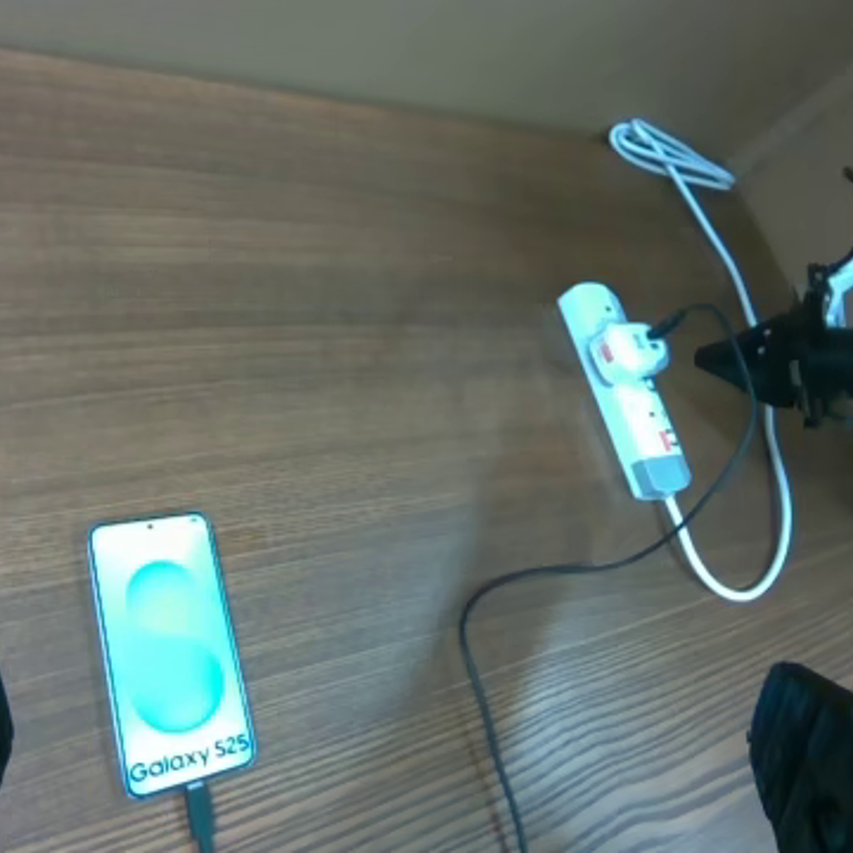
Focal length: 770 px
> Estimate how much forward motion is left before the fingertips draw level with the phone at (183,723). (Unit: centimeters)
Approx. 22.8 centimeters.
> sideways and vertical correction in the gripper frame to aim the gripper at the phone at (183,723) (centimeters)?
You'd move 11.2 centimeters left and 25.1 centimeters down.
